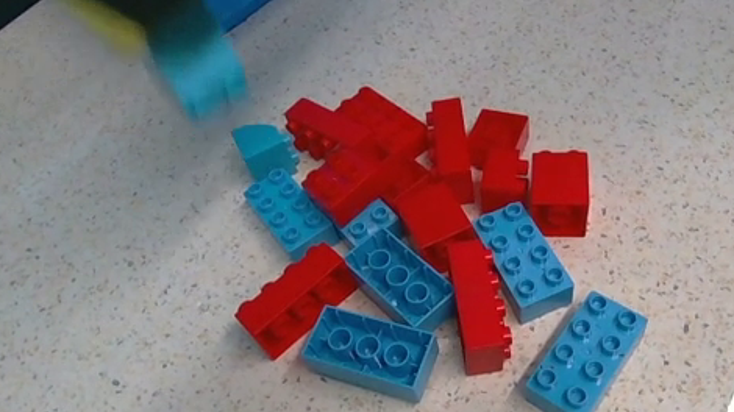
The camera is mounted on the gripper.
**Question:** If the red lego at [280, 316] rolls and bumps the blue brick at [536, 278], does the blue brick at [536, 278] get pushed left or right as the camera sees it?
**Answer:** Right

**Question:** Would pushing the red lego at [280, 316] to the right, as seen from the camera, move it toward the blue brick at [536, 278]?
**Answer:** Yes

